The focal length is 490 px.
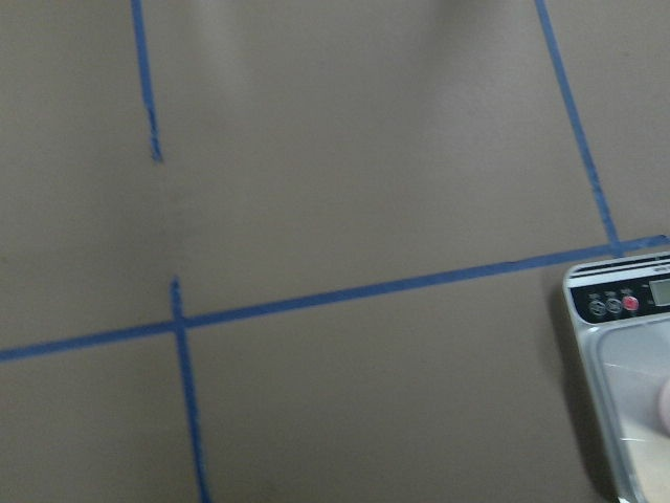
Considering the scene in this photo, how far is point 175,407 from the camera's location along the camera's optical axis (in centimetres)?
41.1

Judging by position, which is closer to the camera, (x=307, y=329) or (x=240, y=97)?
(x=307, y=329)

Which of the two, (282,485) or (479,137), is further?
(479,137)

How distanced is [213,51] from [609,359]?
44.9 centimetres

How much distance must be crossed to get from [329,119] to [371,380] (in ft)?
0.797

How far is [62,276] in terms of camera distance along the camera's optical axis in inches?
16.87

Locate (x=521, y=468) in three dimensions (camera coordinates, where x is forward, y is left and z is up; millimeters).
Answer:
(408, -156, -180)

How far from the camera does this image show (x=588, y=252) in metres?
0.444

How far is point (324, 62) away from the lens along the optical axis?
18.61 inches

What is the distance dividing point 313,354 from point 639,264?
0.295m

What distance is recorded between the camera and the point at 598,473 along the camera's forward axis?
40.8cm

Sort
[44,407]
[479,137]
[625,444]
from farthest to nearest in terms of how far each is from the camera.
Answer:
[479,137] > [44,407] > [625,444]

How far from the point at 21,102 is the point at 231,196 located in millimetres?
221

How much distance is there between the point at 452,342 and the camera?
42.6 centimetres

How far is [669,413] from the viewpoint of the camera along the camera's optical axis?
1.269 feet

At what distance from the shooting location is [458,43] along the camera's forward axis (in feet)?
1.571

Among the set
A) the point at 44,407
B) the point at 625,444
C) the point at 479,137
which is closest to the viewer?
the point at 625,444

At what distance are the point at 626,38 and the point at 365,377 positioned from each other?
0.423m

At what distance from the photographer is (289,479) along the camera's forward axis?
1.322 ft

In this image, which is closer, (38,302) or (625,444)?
(625,444)

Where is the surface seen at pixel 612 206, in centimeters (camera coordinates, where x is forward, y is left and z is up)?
(45.3, -25.9, 4.4)

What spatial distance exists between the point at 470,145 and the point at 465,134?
0.011 metres

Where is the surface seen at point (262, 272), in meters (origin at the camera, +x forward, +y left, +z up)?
(0.434, 0.065, -0.017)
